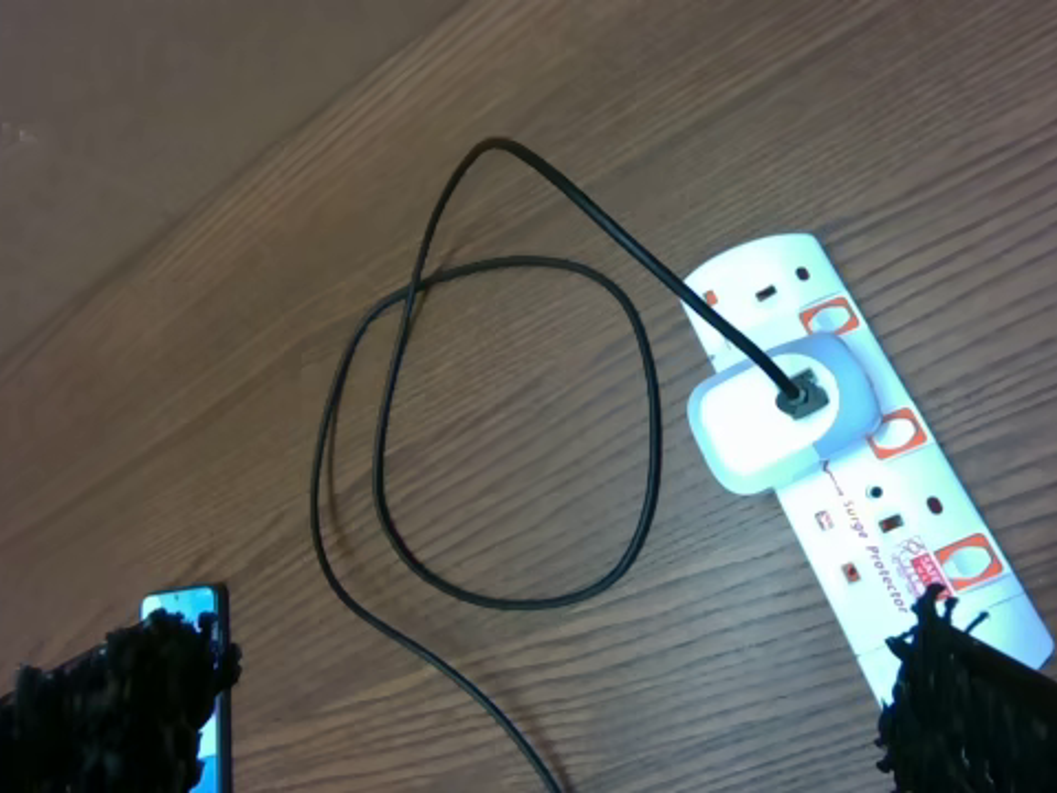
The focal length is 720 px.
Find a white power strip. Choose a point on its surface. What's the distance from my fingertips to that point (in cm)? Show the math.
Where the fingertips would meet: pixel (558, 655), depth ≈ 9.5 cm
White power strip: pixel (897, 538), depth ≈ 27.7 cm
Ahead = object depth - fingertip depth = 27.7 - 9.5 = 18.2 cm
Right of the fingertips ≈ 13.2 cm
Down from the fingertips ≈ 2.2 cm
Straight-line distance = sqrt(ahead^2 + right^2 + down^2) = sqrt(18.2^2 + 13.2^2 + 2.2^2) = 22.6 cm
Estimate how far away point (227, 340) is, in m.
0.504
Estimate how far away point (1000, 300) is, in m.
0.298
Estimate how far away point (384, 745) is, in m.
0.392
